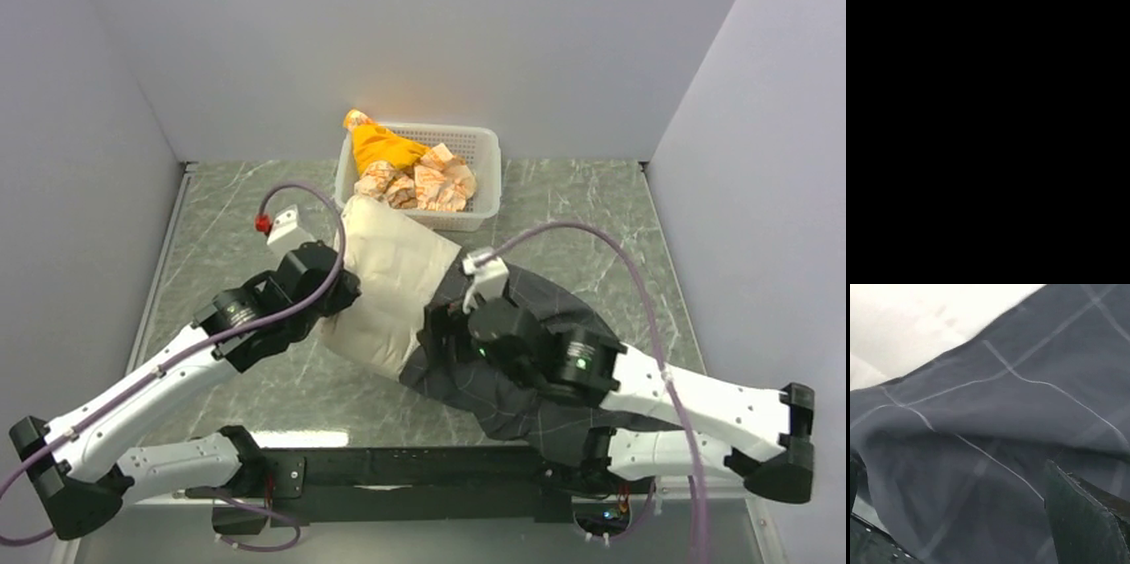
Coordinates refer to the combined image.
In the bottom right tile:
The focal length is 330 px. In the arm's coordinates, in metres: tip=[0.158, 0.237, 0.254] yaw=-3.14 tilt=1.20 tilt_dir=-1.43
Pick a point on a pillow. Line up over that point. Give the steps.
Pillow: at (887, 292)
Spot straight below the gripper: (991, 490)
Error right in the picture ≈ -0.080 m
Error up in the picture ≈ 0.165 m
Picture right, in the arm's axes = (cos(yaw), sin(yaw)) = (cos(-3.14), sin(-3.14)) = (-1.000, -0.002)
Picture up, in the arm's axes = (-sin(yaw), cos(yaw)) = (0.002, -1.000)
Move = error right × picture right + error up × picture up = -0.080 × (-1.000, -0.002) + 0.165 × (0.002, -1.000) = (0.080, -0.165) m
New position = tip + move = (0.158, 0.237) + (0.080, -0.165) = (0.238, 0.072) m
Distance to move = √(0.080² + (-0.165)²) = 0.183 m
Lined up already (within 0.02 m)? 0.183 ≥ 0.02, so no
